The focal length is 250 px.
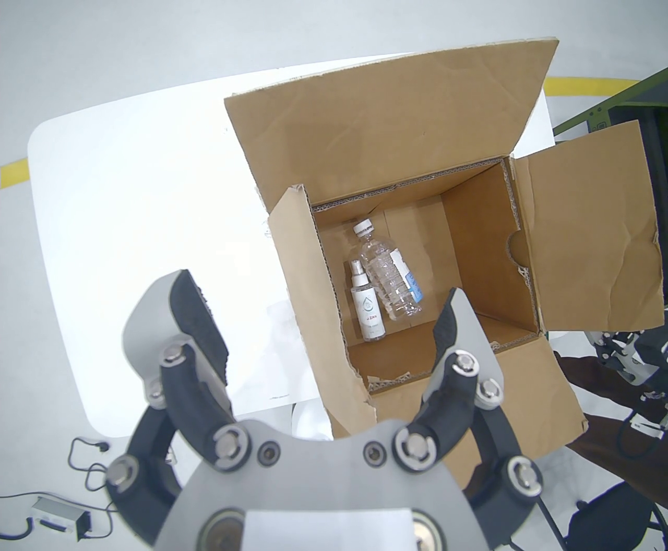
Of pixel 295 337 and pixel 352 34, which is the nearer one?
pixel 295 337

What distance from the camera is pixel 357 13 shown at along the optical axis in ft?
3.32

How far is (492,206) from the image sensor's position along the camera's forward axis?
0.34 meters

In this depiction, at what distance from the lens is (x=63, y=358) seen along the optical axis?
973mm

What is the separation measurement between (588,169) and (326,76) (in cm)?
28.9

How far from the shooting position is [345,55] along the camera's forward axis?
1.02 meters

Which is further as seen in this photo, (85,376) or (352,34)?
(352,34)

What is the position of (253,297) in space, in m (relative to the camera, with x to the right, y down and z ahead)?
(-0.128, 0.036, 0.444)

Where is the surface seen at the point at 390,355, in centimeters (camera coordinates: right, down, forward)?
(9.8, 11.8, 37.5)

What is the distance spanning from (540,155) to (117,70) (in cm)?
148.7

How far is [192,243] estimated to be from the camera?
429 mm

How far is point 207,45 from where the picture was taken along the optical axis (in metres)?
0.97

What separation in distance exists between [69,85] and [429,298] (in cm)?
160.2

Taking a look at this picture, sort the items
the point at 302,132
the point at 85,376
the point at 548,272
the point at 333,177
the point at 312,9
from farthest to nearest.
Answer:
the point at 312,9 → the point at 85,376 → the point at 548,272 → the point at 333,177 → the point at 302,132

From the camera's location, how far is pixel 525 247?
0.31 meters

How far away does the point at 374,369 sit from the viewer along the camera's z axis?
0.34 metres

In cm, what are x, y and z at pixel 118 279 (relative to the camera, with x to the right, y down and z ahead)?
(-36.2, 0.4, 42.1)

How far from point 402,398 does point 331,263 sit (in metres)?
0.24

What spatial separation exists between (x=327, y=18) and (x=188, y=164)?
1121mm

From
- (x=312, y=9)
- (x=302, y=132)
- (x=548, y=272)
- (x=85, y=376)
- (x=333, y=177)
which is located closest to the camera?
(x=302, y=132)

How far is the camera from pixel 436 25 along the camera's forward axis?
3.399ft

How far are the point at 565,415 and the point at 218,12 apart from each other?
1.64m

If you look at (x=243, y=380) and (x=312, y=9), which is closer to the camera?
(x=243, y=380)
